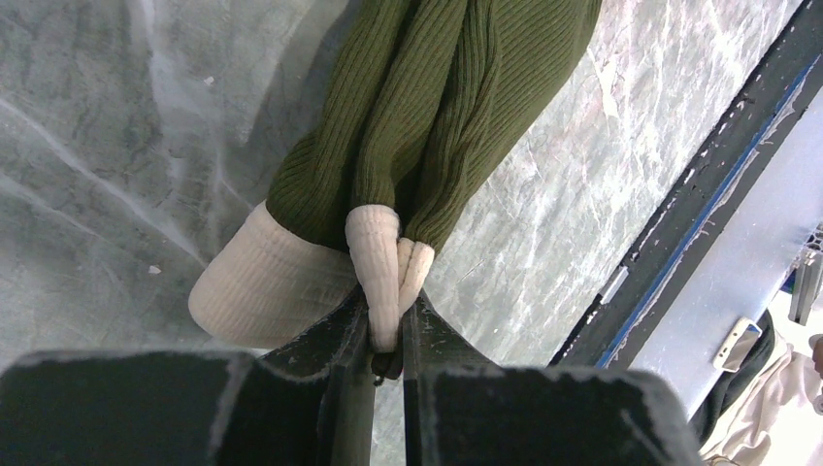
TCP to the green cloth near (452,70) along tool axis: 2.6 centimeters
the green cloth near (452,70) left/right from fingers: 1.7 centimeters right
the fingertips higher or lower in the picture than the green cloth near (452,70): lower
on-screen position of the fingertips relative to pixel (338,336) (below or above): above
